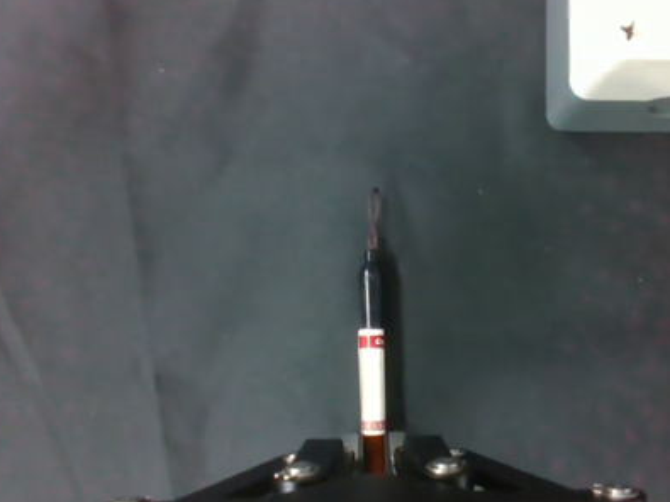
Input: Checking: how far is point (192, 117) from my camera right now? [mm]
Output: Close to 288 mm.
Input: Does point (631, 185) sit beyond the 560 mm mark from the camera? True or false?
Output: False
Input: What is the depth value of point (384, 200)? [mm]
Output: Somewhere near 280 mm.
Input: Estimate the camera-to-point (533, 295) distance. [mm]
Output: I'd estimate 272 mm.
